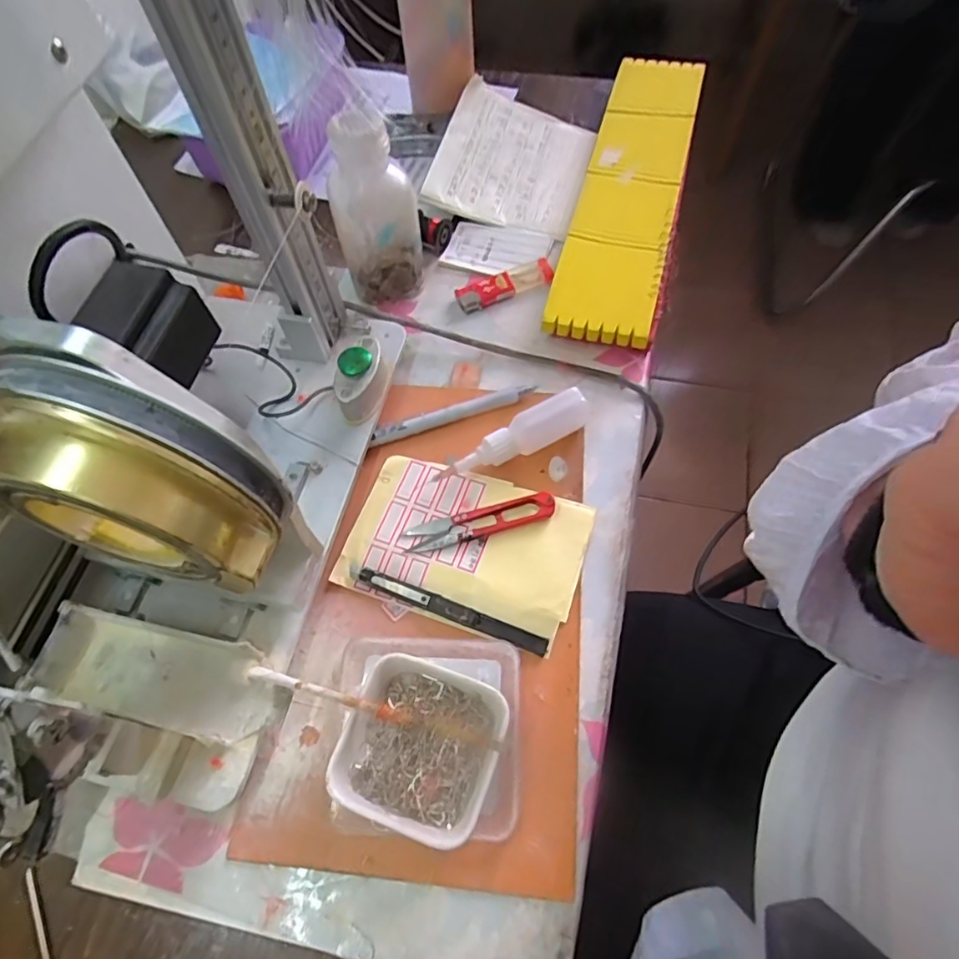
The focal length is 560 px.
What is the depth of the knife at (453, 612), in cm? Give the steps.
Opposite edges: (358, 575), (548, 649)
True size parallel to the image plane ~ 12.9 cm
Size in pixels = sqrt((548 - 358)**2 + (649 - 575)**2) = 204 px
Depth = focal length * true size / size in pixels = 560 * 12.9 / 204 = 35.4 cm
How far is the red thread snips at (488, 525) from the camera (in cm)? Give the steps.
Opposite edges: (407, 544), (555, 503)
True size parallel to the image plane ~ 10.3 cm
Size in pixels = sqrt((555 - 407)**2 + (544 - 503)**2) = 154 px
Depth = focal length * true size / size in pixels = 560 * 10.3 / 154 = 37.5 cm
